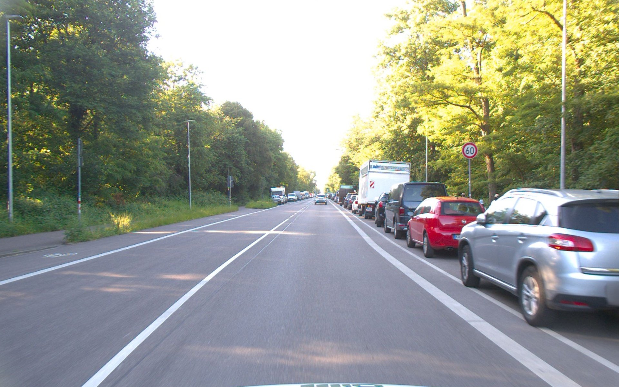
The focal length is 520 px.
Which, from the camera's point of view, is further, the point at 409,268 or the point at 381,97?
the point at 381,97

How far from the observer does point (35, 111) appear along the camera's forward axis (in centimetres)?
2777

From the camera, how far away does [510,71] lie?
69.9ft

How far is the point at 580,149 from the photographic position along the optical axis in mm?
21349

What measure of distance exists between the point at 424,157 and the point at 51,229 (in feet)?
101

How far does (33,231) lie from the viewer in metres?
21.9

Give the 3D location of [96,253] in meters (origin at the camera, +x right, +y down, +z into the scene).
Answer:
(-6.03, 1.67, 14.40)

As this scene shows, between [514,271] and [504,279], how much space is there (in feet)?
1.68

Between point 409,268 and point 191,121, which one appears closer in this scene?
point 409,268

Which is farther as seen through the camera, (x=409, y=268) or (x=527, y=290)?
(x=409, y=268)

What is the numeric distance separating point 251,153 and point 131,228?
55.4m

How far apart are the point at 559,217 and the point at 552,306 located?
998 millimetres

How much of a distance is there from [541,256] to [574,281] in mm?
483

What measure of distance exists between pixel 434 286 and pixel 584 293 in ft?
11.1

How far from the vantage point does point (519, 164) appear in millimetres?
30701

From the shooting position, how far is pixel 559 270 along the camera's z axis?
19.2 ft

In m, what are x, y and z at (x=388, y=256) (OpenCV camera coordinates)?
(1.88, 1.60, 13.12)

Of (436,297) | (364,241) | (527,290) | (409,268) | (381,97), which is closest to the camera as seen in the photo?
(527,290)

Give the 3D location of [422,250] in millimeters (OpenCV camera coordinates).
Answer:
(3084, 1635, 14889)

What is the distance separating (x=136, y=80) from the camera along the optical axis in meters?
31.1

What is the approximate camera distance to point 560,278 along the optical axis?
582cm

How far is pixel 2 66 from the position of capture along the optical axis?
2371cm

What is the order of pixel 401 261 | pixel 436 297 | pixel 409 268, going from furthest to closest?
1. pixel 401 261
2. pixel 409 268
3. pixel 436 297
